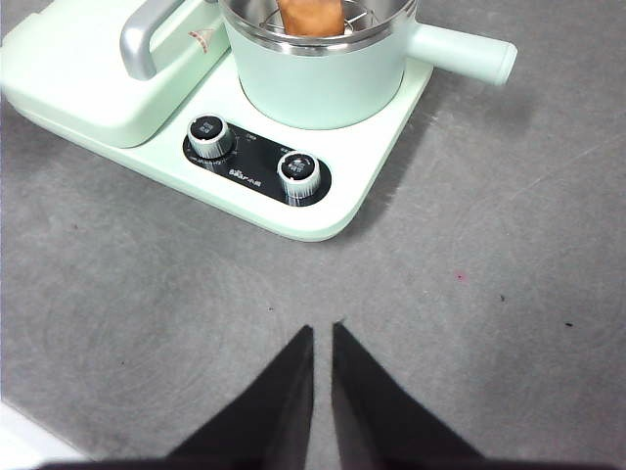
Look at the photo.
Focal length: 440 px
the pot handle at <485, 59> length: 7.9cm
